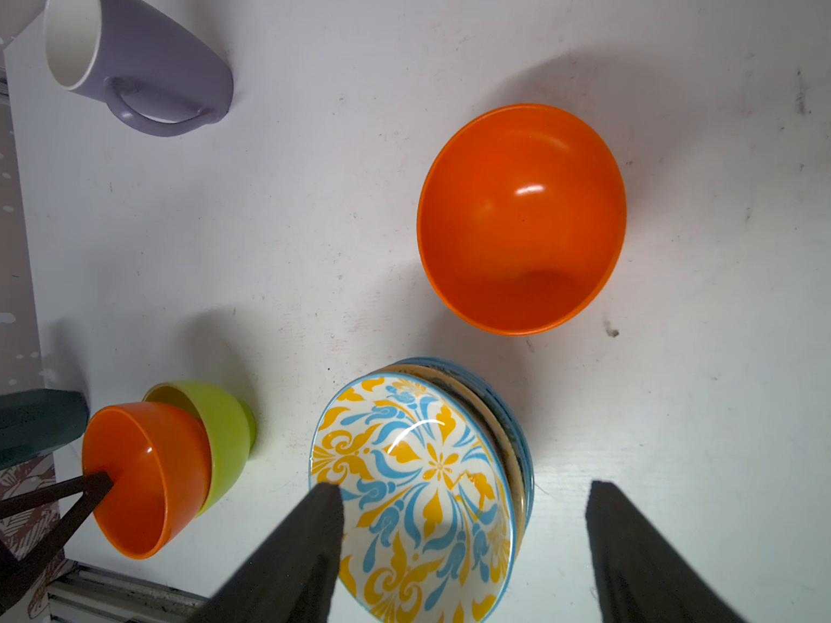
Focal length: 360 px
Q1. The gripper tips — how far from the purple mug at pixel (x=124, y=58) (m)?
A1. My estimate: 0.366 m.

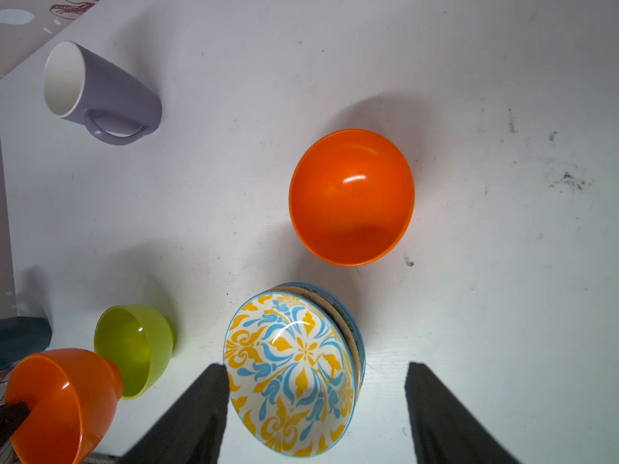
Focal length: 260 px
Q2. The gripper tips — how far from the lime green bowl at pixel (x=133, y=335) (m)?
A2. My estimate: 0.393 m.

